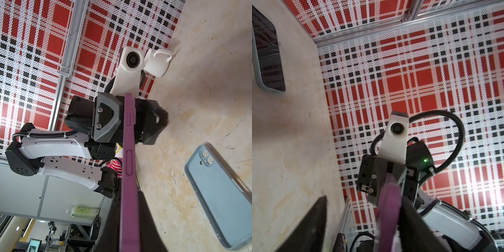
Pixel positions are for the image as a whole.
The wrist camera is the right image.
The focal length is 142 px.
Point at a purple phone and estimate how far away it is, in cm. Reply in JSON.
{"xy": [389, 209], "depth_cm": 6.9}
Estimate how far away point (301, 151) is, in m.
0.37
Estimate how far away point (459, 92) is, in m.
0.67
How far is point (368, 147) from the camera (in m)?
0.71
